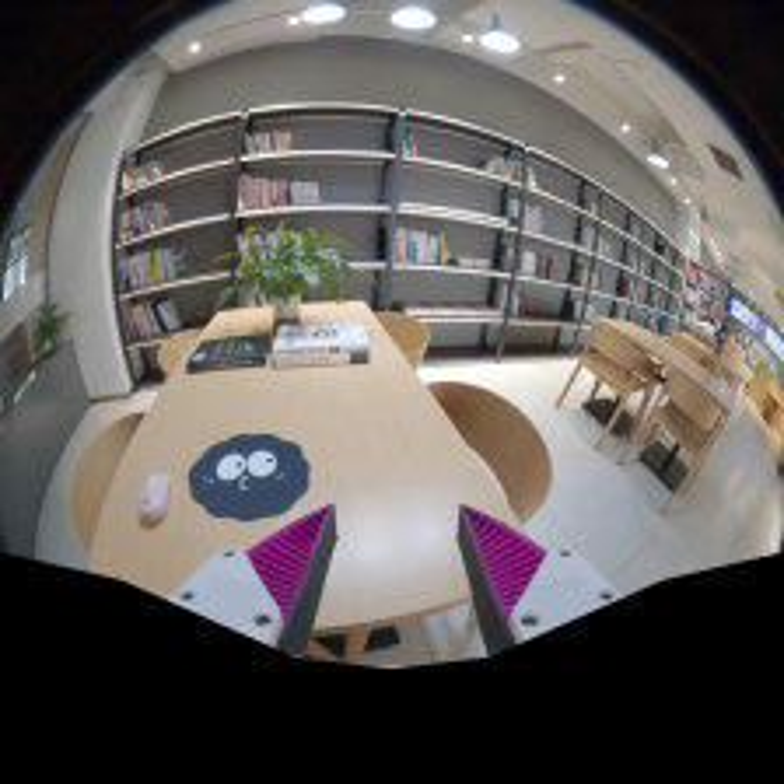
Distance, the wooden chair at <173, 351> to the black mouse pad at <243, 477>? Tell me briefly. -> Close to 89.3cm.
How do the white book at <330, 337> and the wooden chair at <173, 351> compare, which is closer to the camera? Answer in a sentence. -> It looks like the white book is nearer.
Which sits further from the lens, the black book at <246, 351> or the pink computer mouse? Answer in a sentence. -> The black book is further away.
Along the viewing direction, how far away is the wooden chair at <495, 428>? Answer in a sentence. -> The depth is 75.4cm.
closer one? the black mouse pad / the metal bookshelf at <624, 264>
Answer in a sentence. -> It's the black mouse pad.
